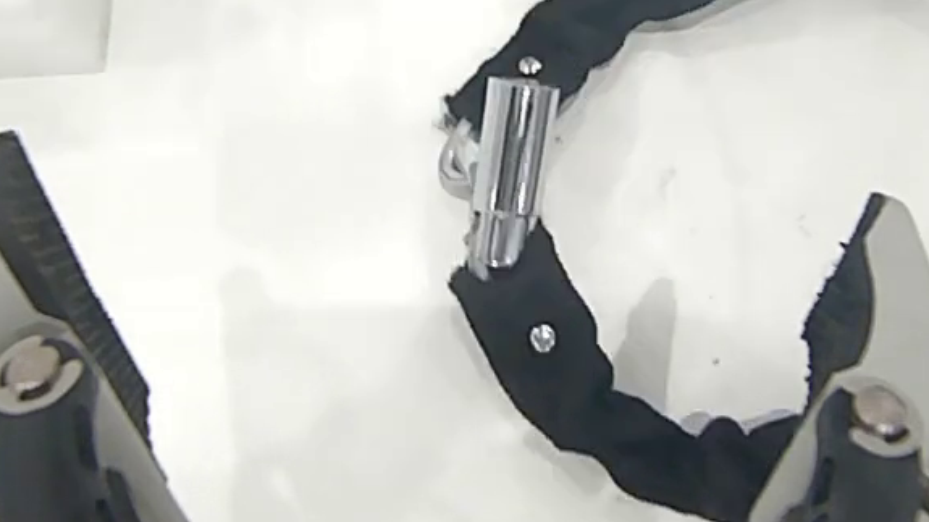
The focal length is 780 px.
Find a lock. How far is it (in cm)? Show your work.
Pixel: (511, 172)
Opposite edges: (493, 271), (525, 78)
Size in pixels = √((525 − 493)² + (271 − 78)²) = 196 px
Physical size ≈ 5.0 cm
Distance from the camera = focal length × physical size ÷ size in pixels = 780 × 5.0 ÷ 196 = 19.9 cm
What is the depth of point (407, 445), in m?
0.211
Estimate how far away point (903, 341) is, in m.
0.094
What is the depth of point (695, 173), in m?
0.228
